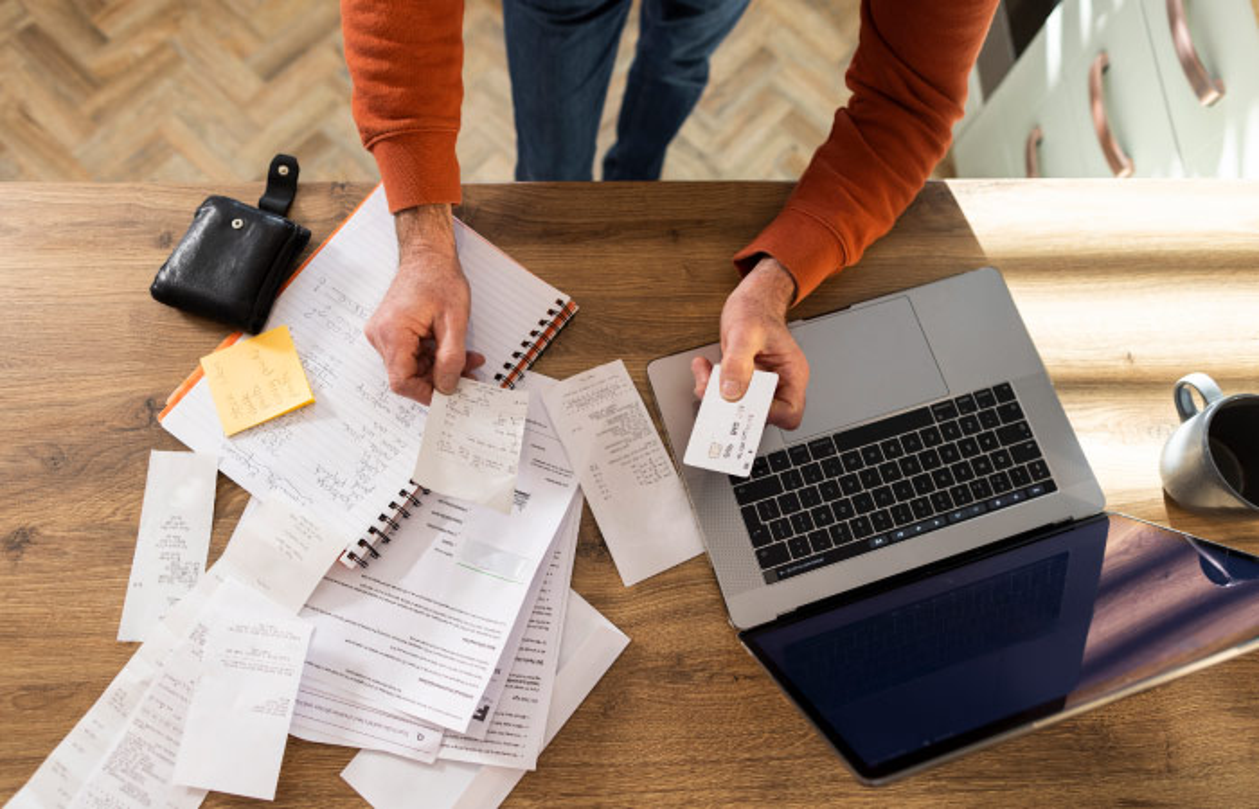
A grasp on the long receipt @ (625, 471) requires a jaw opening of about 3.2in.
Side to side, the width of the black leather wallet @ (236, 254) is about 3.9in.
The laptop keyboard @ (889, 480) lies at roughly 35.9in from the camera.
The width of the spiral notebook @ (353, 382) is 8.5in.
